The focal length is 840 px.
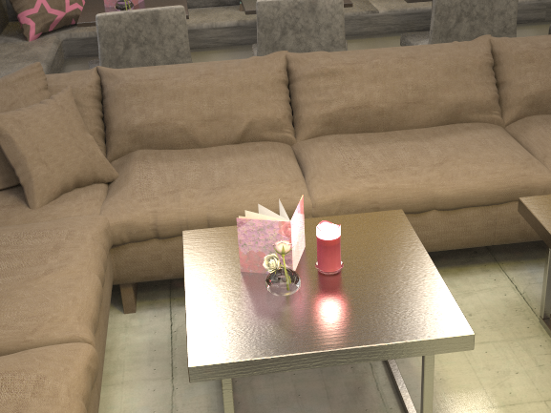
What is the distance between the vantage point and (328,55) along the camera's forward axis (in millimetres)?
3130

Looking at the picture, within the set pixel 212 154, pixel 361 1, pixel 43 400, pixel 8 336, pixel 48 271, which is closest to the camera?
pixel 43 400

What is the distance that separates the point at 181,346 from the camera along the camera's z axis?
8.70ft

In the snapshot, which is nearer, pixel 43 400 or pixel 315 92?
pixel 43 400

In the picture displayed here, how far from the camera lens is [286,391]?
2.43 meters

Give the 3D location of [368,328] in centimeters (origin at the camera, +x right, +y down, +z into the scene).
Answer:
(22, 28, 197)

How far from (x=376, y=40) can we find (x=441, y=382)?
2752mm

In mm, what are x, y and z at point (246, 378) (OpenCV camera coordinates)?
(-84, 505, 2493)

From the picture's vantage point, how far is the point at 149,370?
8.37 ft

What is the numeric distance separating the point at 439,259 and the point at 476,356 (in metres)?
0.58

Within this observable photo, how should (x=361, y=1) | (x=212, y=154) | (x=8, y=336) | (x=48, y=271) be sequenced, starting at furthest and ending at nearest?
1. (x=361, y=1)
2. (x=212, y=154)
3. (x=48, y=271)
4. (x=8, y=336)

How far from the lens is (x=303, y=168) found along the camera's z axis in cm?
295

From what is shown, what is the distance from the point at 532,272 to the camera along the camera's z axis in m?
2.94

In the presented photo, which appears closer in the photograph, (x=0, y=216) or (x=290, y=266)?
(x=290, y=266)

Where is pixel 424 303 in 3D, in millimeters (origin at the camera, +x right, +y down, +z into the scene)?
(363, 237, 2055)

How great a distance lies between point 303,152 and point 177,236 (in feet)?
1.99

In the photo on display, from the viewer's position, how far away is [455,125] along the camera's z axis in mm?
3147

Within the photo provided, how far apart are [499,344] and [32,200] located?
152cm

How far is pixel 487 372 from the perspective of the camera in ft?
8.06

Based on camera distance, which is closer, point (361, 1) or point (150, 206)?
point (150, 206)

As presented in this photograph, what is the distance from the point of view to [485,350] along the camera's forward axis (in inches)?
101

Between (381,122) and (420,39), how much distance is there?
1106 mm

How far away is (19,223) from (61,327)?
0.65 meters
